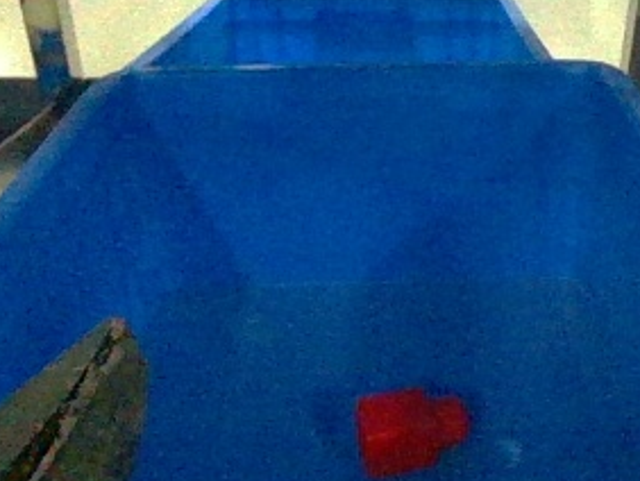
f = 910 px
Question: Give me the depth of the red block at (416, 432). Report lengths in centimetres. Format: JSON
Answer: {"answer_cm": 49.4}

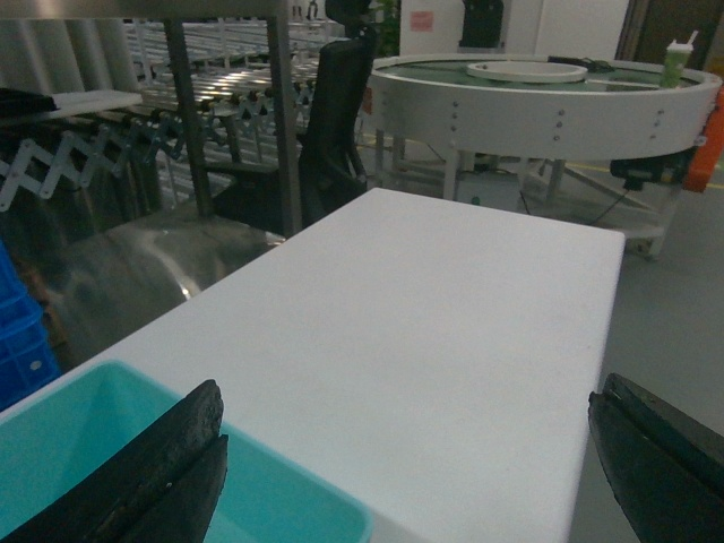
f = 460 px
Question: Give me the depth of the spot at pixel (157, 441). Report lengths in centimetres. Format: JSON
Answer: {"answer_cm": 7.9}

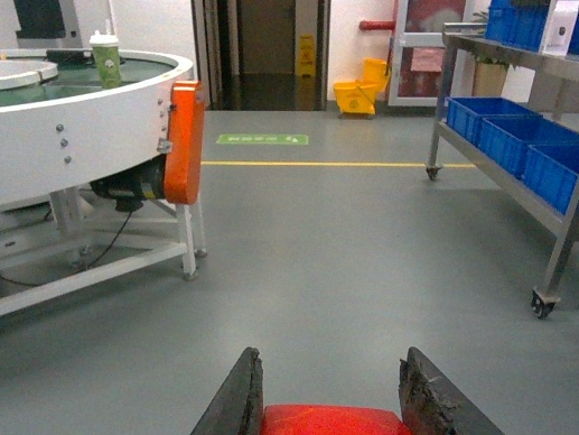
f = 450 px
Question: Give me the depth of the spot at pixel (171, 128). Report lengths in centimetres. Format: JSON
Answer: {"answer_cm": 161.4}

